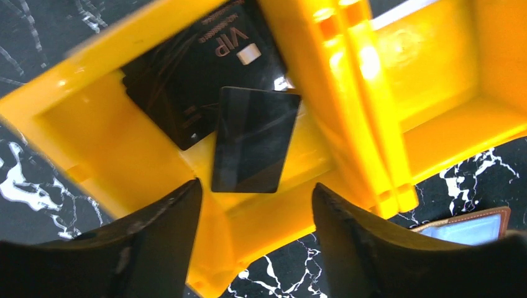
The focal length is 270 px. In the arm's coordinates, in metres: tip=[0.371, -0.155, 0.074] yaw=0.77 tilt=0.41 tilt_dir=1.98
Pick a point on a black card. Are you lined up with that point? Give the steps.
Black card: at (252, 139)
Spot straight below the gripper: (245, 144)
Error right in the image ≈ 0.006 m
Error up in the image ≈ 0.003 m
Image right, in the arm's axes = (cos(yaw), sin(yaw)) = (cos(0.77), sin(0.77)) = (0.718, 0.696)
Image up, in the arm's axes = (-sin(yaw), cos(yaw)) = (-0.696, 0.718)
Move = error right * image right + error up * image up = 0.006 * (0.718, 0.696) + 0.003 * (-0.696, 0.718) = (0.002, 0.006) m
New position = tip + move = (0.371, -0.155) + (0.002, 0.006) = (0.373, -0.149) m
Distance to move = sqrt(0.002^2 + 0.006^2) = 0.006 m
Lined up (within 0.02 m)? 0.006 < 0.02, so yes
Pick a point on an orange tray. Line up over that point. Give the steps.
Orange tray: at (93, 155)
Spot straight below the gripper: (245, 144)
Error right in the image ≈ -0.068 m
Error up in the image ≈ 0.034 m (measured in the arm's xy plane; from this camera angle, the point appears below the landing spot)
Image right, in the arm's axes = (cos(yaw), sin(yaw)) = (cos(0.77), sin(0.77)) = (0.718, 0.696)
Image up, in the arm's axes = (-sin(yaw), cos(yaw)) = (-0.696, 0.718)
Move = error right * image right + error up * image up = -0.068 * (0.718, 0.696) + 0.034 * (-0.696, 0.718) = (-0.072, -0.023) m
New position = tip + move = (0.371, -0.155) + (-0.072, -0.023) = (0.299, -0.178) m
Distance to move = sqrt((-0.072)^2 + (-0.023)^2) = 0.076 m
Lined up already (within 0.02 m)? 0.076 >= 0.02, so no
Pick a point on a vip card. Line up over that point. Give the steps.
Vip card: at (199, 68)
Spot straight below the gripper: (245, 144)
Error right in the image ≈ -0.026 m
Error up in the image ≈ 0.054 m
Image right, in the arm's axes = (cos(yaw), sin(yaw)) = (cos(0.77), sin(0.77)) = (0.718, 0.696)
Image up, in the arm's axes = (-sin(yaw), cos(yaw)) = (-0.696, 0.718)
Move = error right * image right + error up * image up = -0.026 * (0.718, 0.696) + 0.054 * (-0.696, 0.718) = (-0.056, 0.021) m
New position = tip + move = (0.371, -0.155) + (-0.056, 0.021) = (0.315, -0.134) m
Distance to move = sqrt((-0.056)^2 + 0.021^2) = 0.060 m
Lined up already (within 0.02 m)? 0.060 >= 0.02, so no
